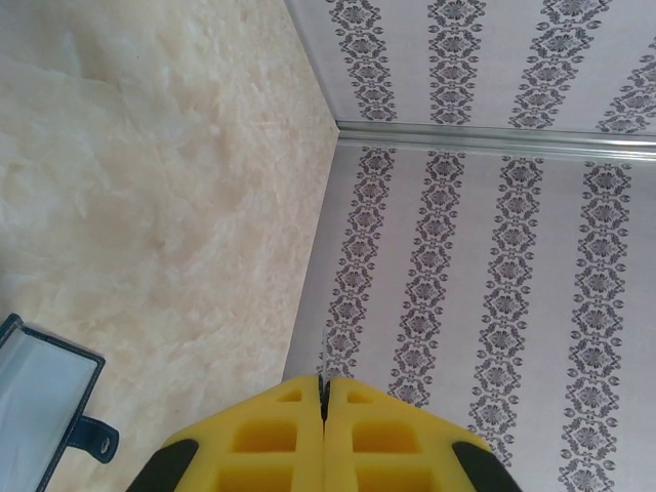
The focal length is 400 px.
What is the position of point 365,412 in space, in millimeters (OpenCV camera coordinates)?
(8, 29, 72)

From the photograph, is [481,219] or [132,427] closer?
[132,427]

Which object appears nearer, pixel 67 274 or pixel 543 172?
pixel 67 274

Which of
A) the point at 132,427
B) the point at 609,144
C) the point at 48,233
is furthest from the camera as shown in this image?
the point at 609,144

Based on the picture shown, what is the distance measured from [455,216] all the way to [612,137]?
28.3 cm

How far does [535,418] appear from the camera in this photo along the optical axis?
0.619 meters

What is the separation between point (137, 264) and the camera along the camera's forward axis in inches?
12.90

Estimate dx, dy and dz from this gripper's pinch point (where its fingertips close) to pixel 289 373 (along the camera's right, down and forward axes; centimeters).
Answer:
(-5.8, 19.1, 63.8)

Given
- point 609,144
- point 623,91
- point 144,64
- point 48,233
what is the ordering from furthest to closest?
1. point 609,144
2. point 623,91
3. point 144,64
4. point 48,233

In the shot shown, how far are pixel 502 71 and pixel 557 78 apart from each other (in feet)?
0.249

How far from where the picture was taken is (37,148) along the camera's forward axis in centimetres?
23.7

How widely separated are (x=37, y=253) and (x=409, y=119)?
669 millimetres

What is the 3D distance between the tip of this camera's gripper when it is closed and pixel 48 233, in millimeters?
238

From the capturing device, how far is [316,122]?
0.657m

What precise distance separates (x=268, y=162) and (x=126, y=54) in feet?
0.806

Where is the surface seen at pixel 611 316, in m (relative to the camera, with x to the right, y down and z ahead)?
(0.456, 0.105, 0.627)

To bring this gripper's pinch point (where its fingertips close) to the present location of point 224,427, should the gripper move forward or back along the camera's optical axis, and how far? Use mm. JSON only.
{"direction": "back", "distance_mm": 27}

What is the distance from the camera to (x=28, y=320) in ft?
0.807

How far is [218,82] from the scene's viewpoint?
1.295 feet

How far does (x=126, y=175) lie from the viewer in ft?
0.994

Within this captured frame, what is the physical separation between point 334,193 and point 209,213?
1.404 ft

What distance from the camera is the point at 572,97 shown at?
0.609 meters

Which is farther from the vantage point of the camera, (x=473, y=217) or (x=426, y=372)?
(x=473, y=217)

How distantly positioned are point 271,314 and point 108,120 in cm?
37.4

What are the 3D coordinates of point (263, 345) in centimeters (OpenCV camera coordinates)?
(-8.3, 14.0, 58.7)

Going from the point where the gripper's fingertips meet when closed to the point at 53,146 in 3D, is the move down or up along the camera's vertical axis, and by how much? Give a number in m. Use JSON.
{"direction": "up", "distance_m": 0.098}

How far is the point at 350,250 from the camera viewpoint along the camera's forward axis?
0.771 metres
